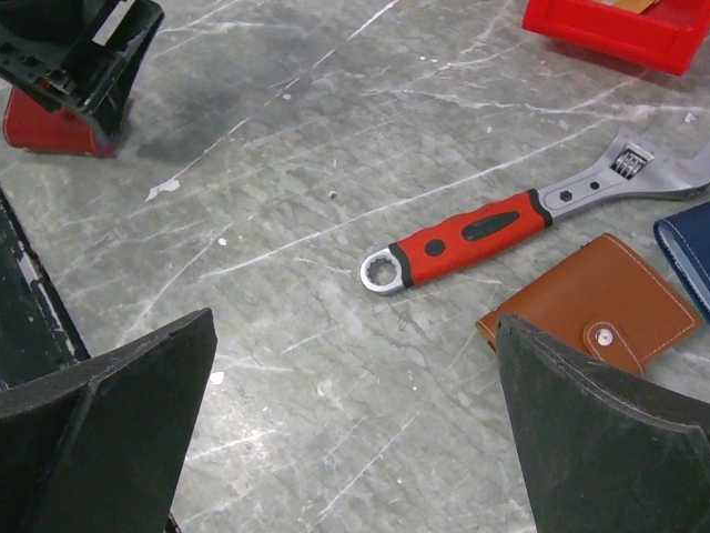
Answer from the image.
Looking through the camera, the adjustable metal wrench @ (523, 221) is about 320 mm away.
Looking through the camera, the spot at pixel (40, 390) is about 88 mm away.
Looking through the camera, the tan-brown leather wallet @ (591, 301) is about 286 mm away.
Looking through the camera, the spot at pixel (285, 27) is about 456 mm away.
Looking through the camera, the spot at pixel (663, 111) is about 341 mm away.
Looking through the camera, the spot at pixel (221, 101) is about 440 mm away.
